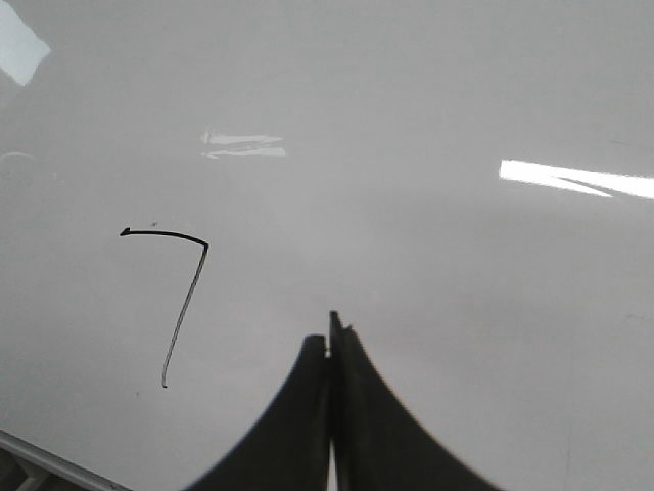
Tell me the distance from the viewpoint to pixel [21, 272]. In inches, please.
19.6 inches
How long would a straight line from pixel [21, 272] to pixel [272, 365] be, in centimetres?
28.1 centimetres
